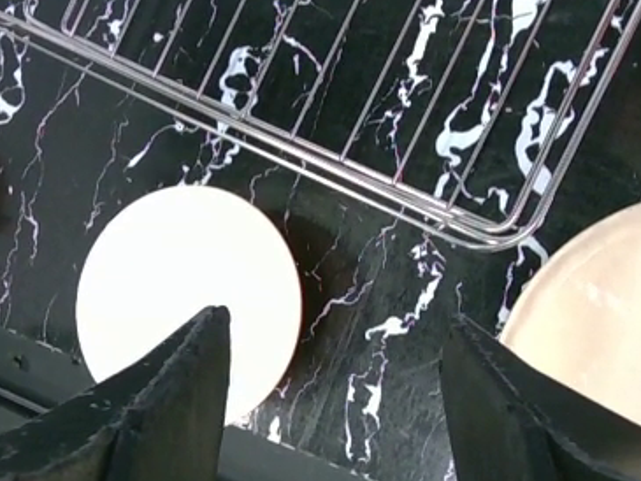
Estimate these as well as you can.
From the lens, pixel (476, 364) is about 11.3cm away.
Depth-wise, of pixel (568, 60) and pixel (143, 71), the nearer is pixel (568, 60).
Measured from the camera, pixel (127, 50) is 41.9cm away.
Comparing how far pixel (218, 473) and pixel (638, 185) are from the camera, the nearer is pixel (638, 185).
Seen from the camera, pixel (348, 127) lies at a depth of 37.3cm.
